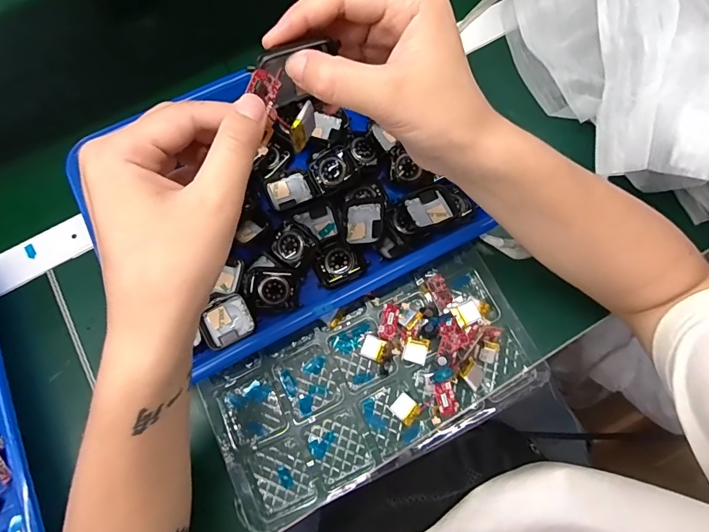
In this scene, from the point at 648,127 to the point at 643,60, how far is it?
1.99 inches

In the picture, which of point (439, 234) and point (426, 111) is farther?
point (439, 234)

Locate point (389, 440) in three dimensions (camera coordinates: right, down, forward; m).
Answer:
(0.027, 0.139, 0.334)

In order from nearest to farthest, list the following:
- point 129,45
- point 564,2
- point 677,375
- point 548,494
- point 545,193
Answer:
1. point 545,193
2. point 677,375
3. point 548,494
4. point 564,2
5. point 129,45

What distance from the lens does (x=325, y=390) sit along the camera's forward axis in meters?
0.342

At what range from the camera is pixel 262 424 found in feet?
1.110

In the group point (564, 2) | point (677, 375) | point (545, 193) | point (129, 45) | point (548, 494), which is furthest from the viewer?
point (129, 45)

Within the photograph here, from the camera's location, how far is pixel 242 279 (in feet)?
1.109

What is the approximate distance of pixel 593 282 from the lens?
0.998ft

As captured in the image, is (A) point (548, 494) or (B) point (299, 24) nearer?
(B) point (299, 24)

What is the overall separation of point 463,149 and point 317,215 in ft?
0.585

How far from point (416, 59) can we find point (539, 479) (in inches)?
12.54

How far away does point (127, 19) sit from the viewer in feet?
2.912

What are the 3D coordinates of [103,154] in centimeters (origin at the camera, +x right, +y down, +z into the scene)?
(-9.8, -4.3, 15.7)

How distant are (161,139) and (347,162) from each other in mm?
202

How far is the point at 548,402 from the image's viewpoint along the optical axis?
0.536 metres

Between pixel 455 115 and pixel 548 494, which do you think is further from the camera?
pixel 548 494

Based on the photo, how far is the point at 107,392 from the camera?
0.184m

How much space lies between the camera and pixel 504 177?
22.8 cm

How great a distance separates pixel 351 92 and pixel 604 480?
30.1cm

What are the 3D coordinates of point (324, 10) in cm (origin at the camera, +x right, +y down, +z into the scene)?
(-1.4, -11.7, 18.9)

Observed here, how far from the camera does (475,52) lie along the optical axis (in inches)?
17.85

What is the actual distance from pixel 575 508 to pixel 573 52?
1.254ft
